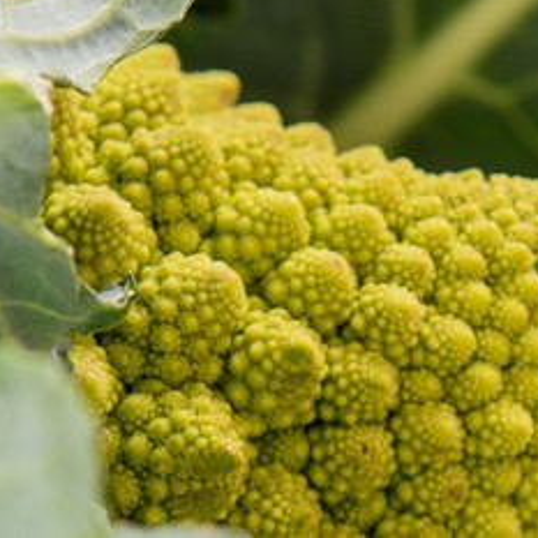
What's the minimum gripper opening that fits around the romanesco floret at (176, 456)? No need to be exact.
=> 2 cm
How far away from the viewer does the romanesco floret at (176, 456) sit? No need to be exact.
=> 31 cm
